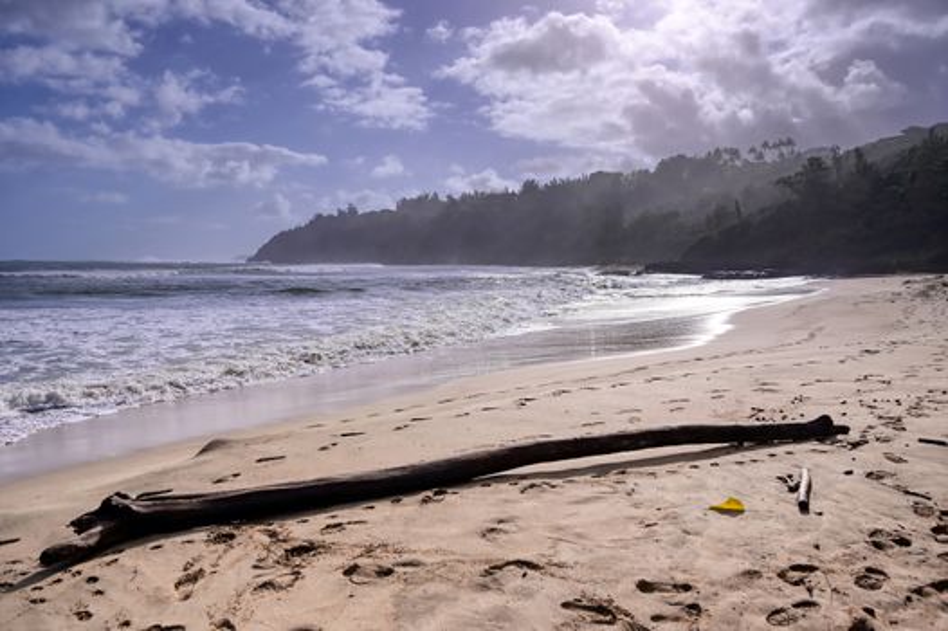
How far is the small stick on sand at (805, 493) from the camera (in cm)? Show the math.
Edge pixels: (806, 468), (801, 513)
Real size: about 24.1 cm
Apparent size = sqrt((806 - 801)^2 + (513 - 468)^2) = 45 px
Focal length: about 640 px
Depth = focal length * real size / apparent size = 640 * 24.1 / 45 = 342.8 cm
